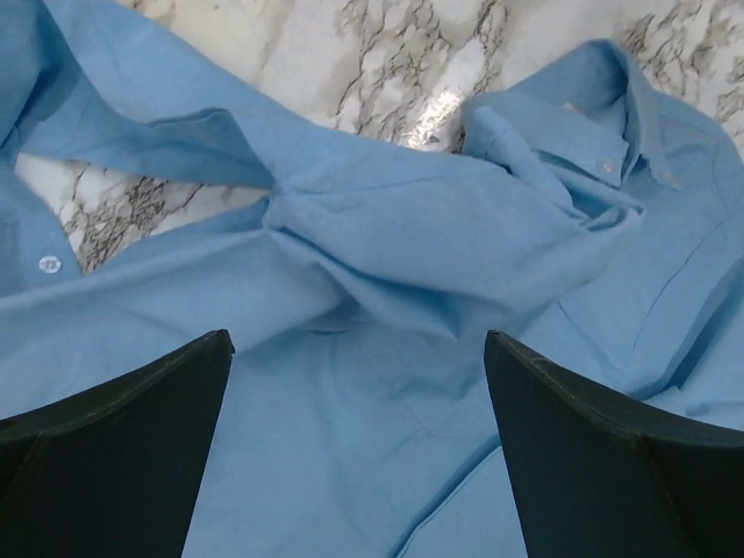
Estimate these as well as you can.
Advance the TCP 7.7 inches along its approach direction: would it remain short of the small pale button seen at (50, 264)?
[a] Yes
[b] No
b

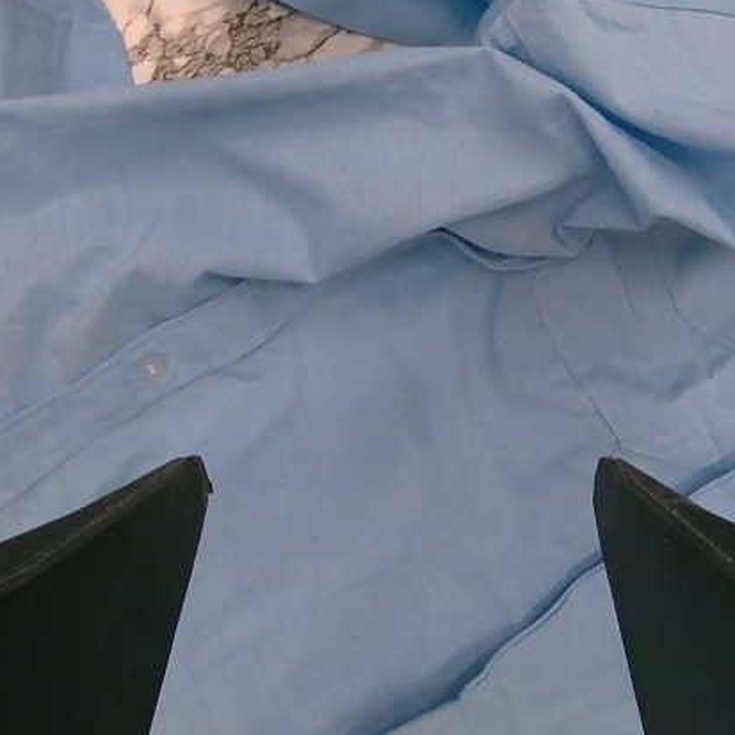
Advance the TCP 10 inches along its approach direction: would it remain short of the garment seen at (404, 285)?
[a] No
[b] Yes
a

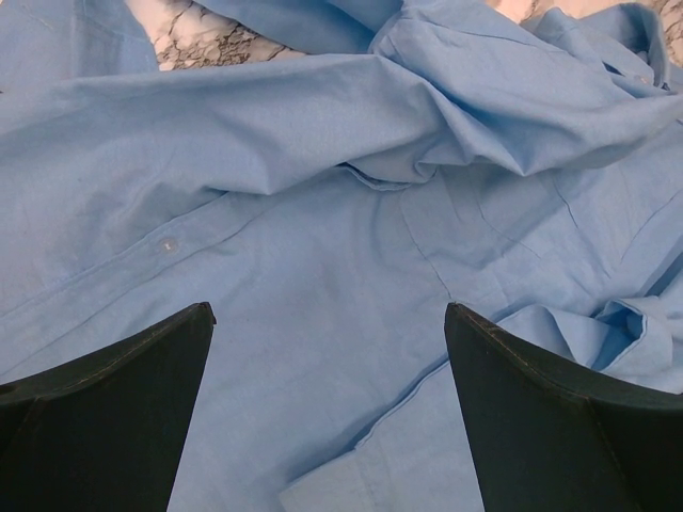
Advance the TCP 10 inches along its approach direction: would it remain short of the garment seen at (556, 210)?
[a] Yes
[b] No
b

